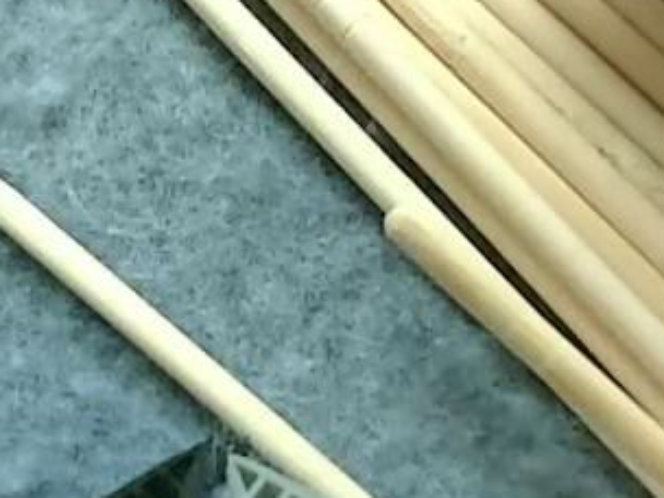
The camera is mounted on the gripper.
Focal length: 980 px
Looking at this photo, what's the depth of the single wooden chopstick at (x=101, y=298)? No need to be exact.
Approximately 13 cm.
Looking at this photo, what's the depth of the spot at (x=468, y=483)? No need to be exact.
Approximately 13 cm.
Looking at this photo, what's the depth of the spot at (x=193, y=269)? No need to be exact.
Approximately 14 cm.
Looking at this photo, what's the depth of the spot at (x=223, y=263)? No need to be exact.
Approximately 14 cm.
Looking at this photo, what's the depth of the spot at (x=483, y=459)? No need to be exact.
Approximately 13 cm.
